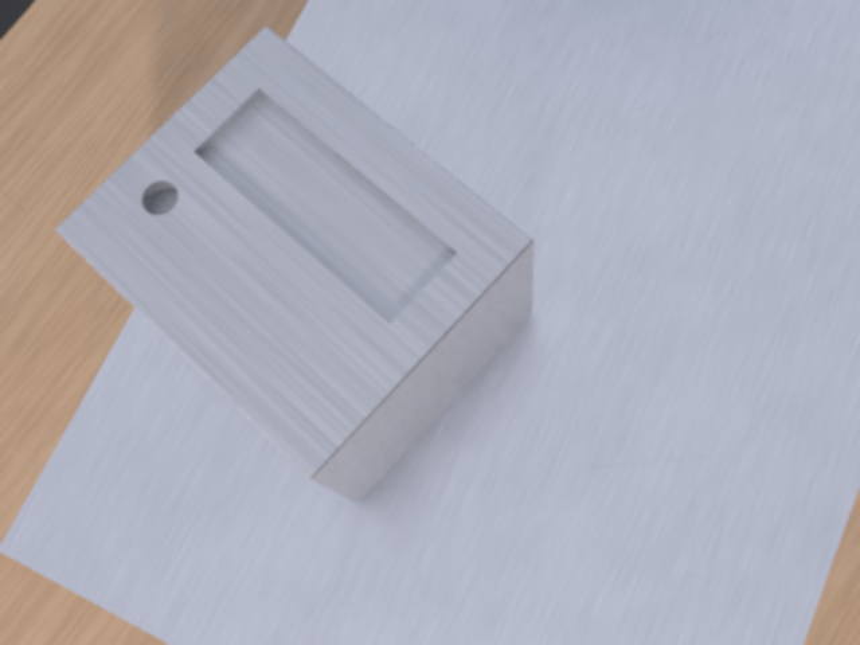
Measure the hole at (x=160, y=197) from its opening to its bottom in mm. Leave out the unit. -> 7
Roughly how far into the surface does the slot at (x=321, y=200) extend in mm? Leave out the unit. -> 4
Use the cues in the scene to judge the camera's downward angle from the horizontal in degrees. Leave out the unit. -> 73
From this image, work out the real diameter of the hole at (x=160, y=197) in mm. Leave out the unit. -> 10
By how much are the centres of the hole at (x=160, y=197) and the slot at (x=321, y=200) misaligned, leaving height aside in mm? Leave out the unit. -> 46
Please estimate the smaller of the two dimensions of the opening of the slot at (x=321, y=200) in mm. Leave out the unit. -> 26
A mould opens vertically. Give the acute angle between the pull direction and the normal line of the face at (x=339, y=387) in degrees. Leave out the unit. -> 0
